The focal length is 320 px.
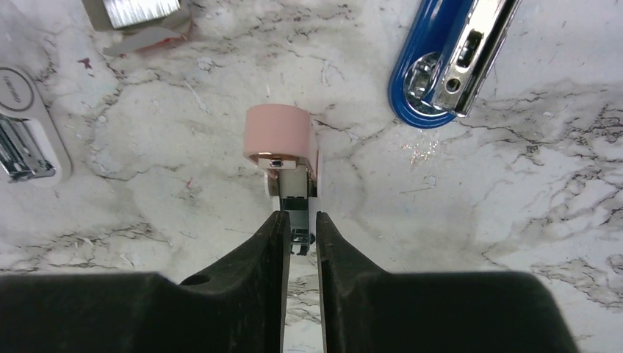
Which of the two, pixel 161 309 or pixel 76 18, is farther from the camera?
pixel 76 18

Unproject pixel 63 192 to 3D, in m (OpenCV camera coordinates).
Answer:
(-0.152, 0.009, 0.191)

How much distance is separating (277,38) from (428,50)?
0.069 m

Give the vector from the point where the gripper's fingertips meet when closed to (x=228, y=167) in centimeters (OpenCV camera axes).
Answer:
(-4.2, -2.5, 2.8)

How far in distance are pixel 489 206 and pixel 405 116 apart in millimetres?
74

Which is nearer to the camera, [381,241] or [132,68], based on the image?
[132,68]

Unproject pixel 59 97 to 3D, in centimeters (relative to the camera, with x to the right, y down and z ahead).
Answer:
(-13.5, -4.3, 16.7)

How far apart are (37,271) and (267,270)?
0.225 m

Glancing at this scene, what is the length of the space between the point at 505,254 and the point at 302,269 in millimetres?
122

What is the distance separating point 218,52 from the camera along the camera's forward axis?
153 millimetres

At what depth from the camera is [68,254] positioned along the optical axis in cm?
21.0

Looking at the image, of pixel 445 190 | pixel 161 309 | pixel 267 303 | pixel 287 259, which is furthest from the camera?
pixel 445 190

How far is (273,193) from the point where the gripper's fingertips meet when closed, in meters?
0.020

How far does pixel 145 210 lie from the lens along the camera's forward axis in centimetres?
19.2

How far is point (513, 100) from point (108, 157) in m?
0.216

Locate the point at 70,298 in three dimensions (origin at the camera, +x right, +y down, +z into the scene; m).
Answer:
(-0.025, 0.012, 0.033)

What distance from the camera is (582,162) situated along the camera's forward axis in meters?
0.162

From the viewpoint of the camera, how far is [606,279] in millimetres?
189

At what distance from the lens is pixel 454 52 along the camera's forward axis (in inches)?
4.73

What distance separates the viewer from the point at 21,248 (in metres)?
0.212

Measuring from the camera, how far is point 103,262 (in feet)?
0.694

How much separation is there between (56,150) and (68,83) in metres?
0.038

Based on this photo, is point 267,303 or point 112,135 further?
point 112,135

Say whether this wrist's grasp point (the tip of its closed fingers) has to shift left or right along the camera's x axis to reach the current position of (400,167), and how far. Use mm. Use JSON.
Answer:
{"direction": "right", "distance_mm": 52}

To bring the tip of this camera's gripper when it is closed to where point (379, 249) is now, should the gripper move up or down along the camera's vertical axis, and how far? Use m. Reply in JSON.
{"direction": "down", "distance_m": 0.024}

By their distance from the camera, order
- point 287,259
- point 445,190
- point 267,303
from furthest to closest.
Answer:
1. point 445,190
2. point 287,259
3. point 267,303

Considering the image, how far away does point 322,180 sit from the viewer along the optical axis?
17.6 cm
